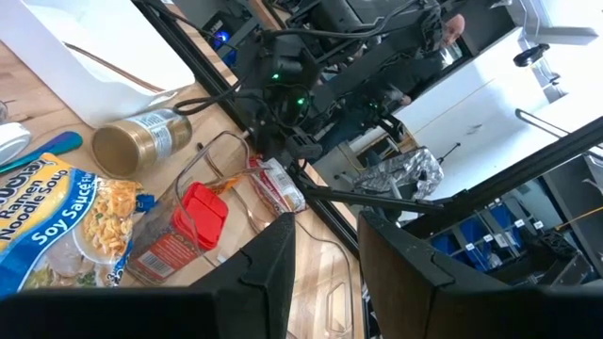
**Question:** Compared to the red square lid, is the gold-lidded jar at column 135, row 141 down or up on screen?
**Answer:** Up.

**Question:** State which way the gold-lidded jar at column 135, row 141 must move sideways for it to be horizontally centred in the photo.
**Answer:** Right.

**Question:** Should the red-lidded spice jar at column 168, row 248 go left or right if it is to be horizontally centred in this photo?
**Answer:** Right.

